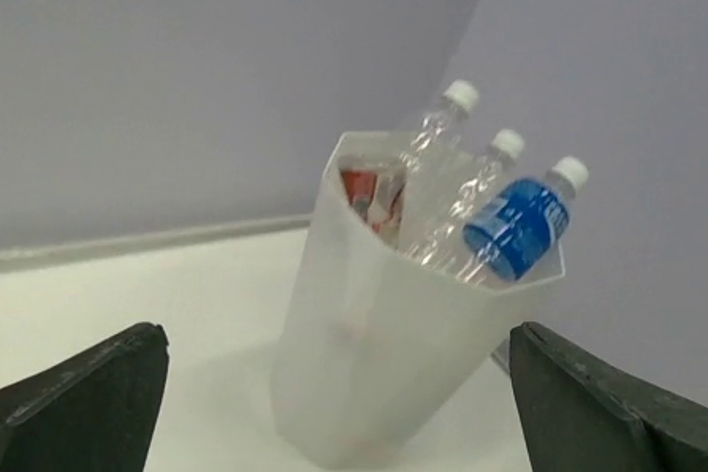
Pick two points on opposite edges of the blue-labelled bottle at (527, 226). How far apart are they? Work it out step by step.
Actual span: about 6.2 cm
Edge pixels: (497, 197), (549, 248)
Apparent span = sqrt((549 - 497)^2 + (248 - 197)^2) = 73 px
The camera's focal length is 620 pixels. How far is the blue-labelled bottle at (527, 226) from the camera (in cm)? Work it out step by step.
Distance from the camera = focal length * actual span / apparent span = 620 * 6.2 / 73 = 52.7 cm
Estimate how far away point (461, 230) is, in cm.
58.8
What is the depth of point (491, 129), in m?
0.87
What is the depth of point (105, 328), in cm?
66.0
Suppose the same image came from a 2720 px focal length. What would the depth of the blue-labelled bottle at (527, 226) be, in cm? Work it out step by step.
Distance from the camera = focal length * actual span / apparent span = 2720 * 6.2 / 73 = 231.0 cm
